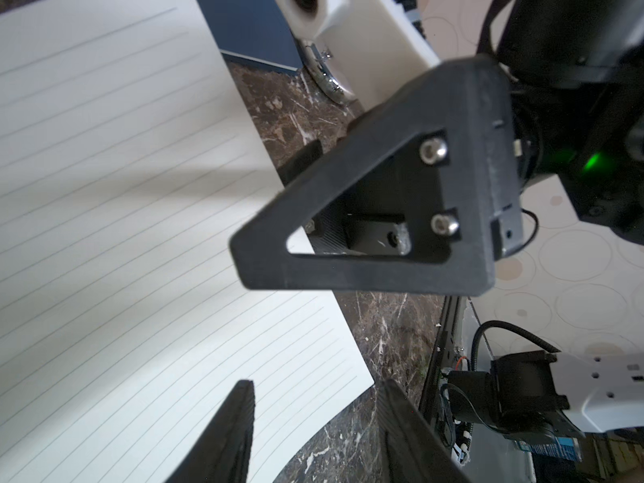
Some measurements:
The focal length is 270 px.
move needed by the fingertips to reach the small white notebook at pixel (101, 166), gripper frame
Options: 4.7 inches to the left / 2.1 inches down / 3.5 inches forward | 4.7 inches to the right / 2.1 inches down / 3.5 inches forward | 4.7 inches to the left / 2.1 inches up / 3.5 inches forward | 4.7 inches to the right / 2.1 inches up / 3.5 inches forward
4.7 inches to the left / 2.1 inches up / 3.5 inches forward
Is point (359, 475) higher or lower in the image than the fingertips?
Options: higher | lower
lower
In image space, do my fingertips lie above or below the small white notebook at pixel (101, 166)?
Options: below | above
below
